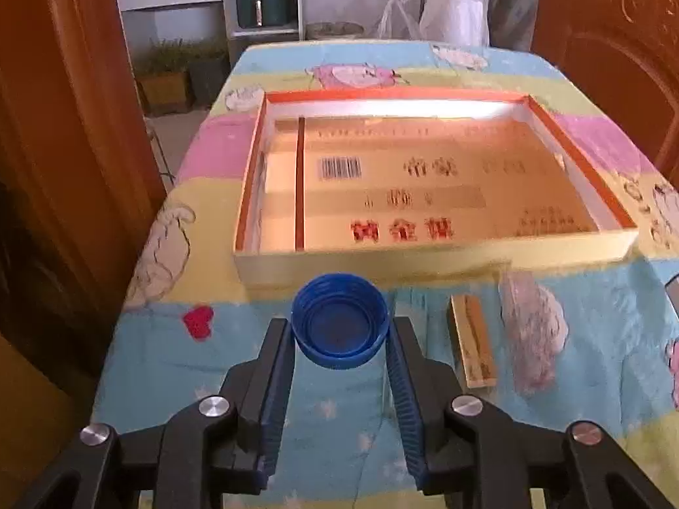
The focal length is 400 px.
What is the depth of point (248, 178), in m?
0.294
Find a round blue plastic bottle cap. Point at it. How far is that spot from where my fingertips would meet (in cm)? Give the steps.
Where the fingertips would meet: pixel (341, 330), depth: about 13.1 cm
Round blue plastic bottle cap: pixel (338, 320), depth: about 12.3 cm
Forward = object depth - fingertip depth = 12.3 - 13.1 = -0.8 cm
Right of the fingertips: about -0.1 cm
Down from the fingertips: about -0.5 cm
Distance = sqrt(forward^2 + right^2 + down^2) = sqrt((-0.8)^2 + (-0.1)^2 + (-0.5)^2) = 0.9 cm
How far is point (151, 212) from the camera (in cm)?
29.7
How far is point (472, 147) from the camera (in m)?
0.369
